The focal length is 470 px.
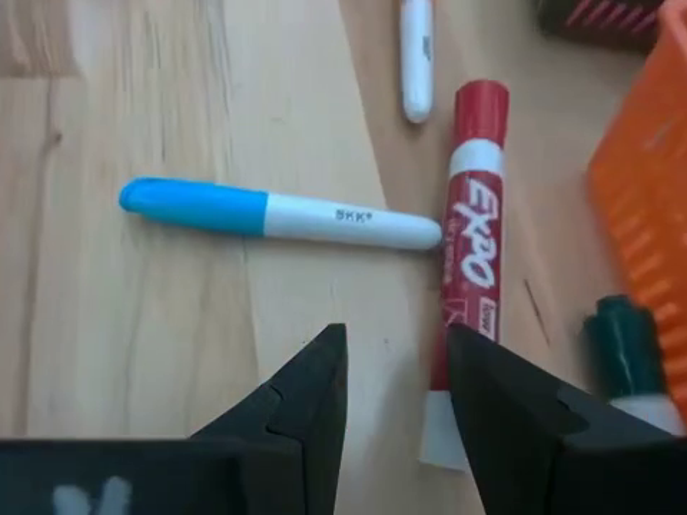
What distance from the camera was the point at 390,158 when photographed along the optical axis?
152 mm

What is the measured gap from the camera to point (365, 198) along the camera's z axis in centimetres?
14.5

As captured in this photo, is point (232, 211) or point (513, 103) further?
point (513, 103)

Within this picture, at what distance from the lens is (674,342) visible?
12.2 cm

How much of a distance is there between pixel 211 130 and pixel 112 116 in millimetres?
30

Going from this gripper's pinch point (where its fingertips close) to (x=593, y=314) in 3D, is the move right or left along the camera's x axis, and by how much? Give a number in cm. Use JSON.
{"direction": "right", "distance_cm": 6.4}

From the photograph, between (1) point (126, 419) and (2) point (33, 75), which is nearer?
(1) point (126, 419)

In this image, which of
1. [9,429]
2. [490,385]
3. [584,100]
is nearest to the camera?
[490,385]

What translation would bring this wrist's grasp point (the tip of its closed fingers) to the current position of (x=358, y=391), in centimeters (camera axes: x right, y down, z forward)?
(-0.9, 1.6, 1.2)

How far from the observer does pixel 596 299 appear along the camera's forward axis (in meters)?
0.142

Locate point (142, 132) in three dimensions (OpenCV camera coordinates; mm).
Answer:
(-62, -39, 143)

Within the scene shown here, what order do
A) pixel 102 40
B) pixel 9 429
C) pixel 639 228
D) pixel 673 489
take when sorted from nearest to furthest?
pixel 673 489, pixel 9 429, pixel 639 228, pixel 102 40

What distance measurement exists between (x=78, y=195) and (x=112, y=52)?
0.055 meters

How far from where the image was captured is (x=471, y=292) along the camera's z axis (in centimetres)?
11.8

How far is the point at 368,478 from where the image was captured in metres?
0.112

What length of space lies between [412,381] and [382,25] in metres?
0.134

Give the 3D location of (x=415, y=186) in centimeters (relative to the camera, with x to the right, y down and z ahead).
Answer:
(2.3, -2.3, 14.9)

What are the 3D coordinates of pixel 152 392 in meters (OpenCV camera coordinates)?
(-0.047, 0.033, 0.114)

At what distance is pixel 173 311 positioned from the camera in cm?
12.2

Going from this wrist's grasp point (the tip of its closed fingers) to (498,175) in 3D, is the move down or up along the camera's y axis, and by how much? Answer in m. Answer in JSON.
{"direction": "up", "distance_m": 0.044}

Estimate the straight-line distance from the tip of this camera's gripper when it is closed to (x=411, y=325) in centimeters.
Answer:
2.2

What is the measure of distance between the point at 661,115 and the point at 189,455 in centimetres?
13.4

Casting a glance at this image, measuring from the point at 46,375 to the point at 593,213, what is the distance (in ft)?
0.550

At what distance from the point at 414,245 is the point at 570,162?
7.3 cm

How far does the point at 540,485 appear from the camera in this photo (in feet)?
0.207

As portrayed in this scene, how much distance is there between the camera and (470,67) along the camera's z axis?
17.5 centimetres
